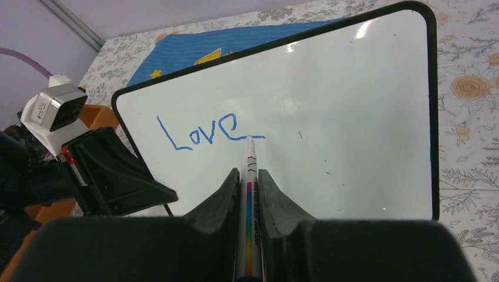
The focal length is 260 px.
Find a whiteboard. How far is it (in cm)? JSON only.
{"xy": [328, 91], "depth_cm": 20.9}
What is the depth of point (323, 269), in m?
0.03
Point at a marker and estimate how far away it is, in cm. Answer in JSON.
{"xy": [248, 251], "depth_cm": 8.7}
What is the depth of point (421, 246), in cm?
3.2
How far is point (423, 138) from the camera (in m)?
0.21
